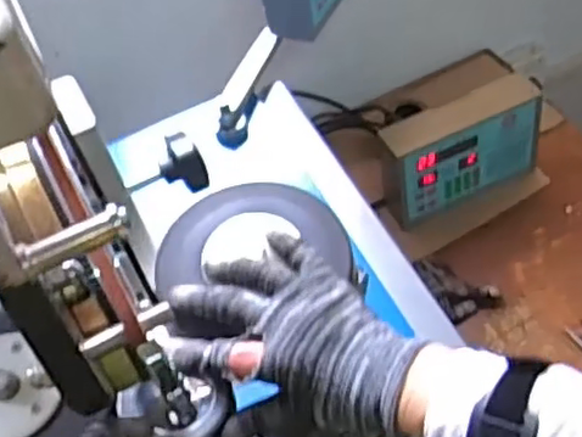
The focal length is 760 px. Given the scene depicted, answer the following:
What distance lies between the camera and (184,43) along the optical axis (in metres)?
0.957

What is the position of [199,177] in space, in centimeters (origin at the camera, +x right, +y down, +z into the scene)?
(-8.3, -3.9, 72.6)

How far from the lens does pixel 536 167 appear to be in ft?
3.541

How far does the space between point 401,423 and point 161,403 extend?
156 mm

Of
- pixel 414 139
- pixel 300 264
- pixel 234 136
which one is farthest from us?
pixel 414 139

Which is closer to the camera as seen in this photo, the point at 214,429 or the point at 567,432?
the point at 567,432

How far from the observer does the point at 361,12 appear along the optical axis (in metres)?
1.087

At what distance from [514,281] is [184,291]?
60.6 centimetres

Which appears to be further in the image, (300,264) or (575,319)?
(575,319)

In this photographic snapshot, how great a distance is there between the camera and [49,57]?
3.104 feet

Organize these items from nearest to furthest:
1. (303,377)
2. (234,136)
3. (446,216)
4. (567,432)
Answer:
(567,432) < (303,377) < (234,136) < (446,216)

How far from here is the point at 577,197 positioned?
3.367ft

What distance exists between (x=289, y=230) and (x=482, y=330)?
0.511m

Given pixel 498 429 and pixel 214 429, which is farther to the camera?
pixel 214 429

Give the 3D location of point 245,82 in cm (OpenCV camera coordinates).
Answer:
(-4.9, -15.2, 86.0)

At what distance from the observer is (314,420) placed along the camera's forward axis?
454 mm

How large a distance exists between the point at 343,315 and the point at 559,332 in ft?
1.774

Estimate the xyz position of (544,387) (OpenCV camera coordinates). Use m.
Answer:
(0.133, 0.089, 0.389)

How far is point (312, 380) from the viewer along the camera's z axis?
17.58 inches

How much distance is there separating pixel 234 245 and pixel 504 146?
595 mm

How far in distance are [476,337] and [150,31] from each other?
55.5cm

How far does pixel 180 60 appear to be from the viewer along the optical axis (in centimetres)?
96.4

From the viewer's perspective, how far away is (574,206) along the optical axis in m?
1.020
